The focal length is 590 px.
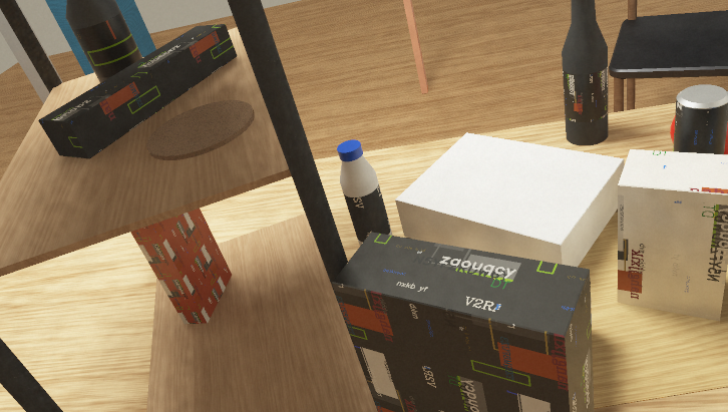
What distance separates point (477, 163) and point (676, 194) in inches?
11.73

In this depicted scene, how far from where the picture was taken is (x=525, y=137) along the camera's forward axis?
3.035ft

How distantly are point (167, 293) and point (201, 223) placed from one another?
9.5 centimetres

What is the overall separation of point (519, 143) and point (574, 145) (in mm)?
130

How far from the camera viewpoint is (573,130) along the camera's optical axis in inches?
34.07

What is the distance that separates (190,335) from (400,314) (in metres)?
0.424

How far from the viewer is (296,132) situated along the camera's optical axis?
1.243ft

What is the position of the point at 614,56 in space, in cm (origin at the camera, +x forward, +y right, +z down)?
(178.6, 76.3, -45.5)

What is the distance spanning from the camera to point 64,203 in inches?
17.28

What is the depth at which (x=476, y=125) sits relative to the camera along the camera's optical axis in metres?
2.579

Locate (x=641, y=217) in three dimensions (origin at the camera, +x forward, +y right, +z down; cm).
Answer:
(54.2, 25.6, 1.0)

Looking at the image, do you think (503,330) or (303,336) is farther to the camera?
(303,336)

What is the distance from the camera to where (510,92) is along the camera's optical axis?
275.4 cm

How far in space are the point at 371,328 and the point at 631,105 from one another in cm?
204.0

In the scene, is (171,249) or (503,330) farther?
(171,249)

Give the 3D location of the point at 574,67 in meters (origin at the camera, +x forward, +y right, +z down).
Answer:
(0.805, 0.289, -0.190)

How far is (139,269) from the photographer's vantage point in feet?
2.902

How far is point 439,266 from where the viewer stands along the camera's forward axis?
1.297 ft

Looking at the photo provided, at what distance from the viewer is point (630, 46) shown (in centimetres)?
181.5

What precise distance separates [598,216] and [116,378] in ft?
1.978
